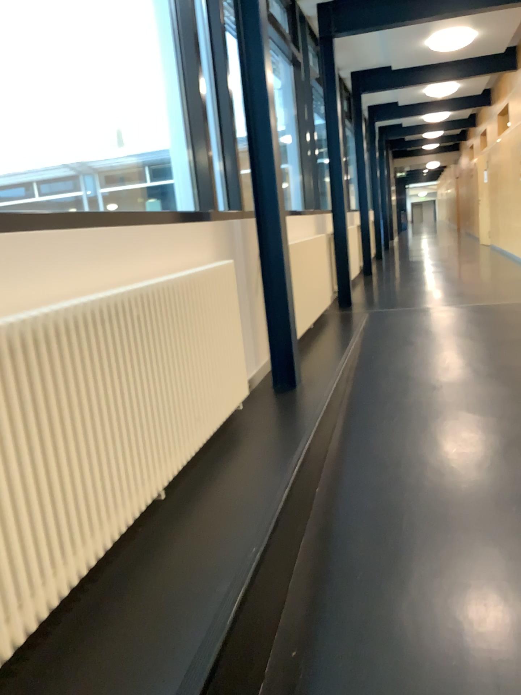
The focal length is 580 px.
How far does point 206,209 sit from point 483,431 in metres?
2.01

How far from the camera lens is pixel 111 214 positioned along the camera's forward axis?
2.10 m

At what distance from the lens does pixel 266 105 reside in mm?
3330

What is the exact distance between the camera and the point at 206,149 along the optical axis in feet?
11.2

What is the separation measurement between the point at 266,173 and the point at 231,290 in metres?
0.85

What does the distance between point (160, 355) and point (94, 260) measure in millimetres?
432

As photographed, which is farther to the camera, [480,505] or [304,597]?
[480,505]

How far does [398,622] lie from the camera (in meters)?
1.95

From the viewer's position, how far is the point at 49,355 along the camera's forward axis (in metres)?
1.53

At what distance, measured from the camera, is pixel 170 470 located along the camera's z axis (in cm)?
224

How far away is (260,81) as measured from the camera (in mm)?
3277

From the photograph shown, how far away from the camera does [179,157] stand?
126 inches

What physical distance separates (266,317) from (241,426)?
0.83 meters

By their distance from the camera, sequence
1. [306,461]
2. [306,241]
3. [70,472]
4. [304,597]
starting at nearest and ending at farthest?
[70,472], [304,597], [306,461], [306,241]

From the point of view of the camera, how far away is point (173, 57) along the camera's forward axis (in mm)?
3074

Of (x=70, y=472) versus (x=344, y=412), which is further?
(x=344, y=412)

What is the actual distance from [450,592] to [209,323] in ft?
4.83

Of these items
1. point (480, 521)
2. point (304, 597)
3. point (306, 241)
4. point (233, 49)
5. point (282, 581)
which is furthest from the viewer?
point (306, 241)

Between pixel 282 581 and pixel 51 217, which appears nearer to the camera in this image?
pixel 51 217

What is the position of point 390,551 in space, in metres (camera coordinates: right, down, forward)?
(0.52, 0.84, 2.31)

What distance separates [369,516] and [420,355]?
219cm

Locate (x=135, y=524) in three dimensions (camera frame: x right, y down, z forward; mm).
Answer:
(-445, 662, 2092)

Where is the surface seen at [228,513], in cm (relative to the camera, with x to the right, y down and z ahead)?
(-11, 62, 209)
